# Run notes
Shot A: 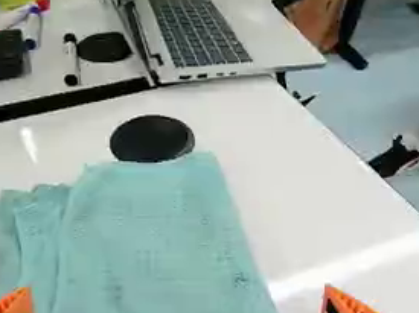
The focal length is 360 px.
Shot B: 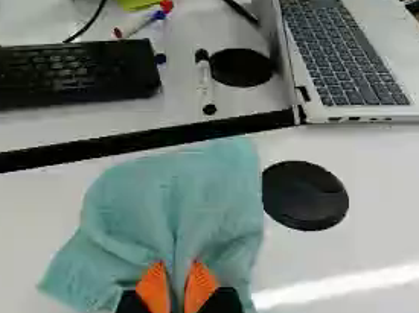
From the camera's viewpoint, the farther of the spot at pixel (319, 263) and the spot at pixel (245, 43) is the spot at pixel (245, 43).
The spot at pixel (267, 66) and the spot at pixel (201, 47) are 0.098 m apart.
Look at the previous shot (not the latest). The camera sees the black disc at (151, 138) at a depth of 0.396 m.
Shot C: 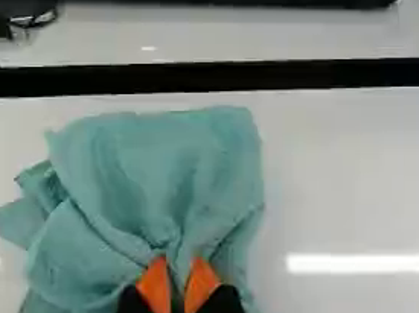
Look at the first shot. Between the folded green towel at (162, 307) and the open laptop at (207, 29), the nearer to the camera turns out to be the folded green towel.
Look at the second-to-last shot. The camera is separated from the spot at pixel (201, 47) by 0.548 m.
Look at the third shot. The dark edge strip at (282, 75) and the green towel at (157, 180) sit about 0.173 m from each other.
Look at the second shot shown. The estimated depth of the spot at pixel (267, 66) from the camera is 0.519 m.
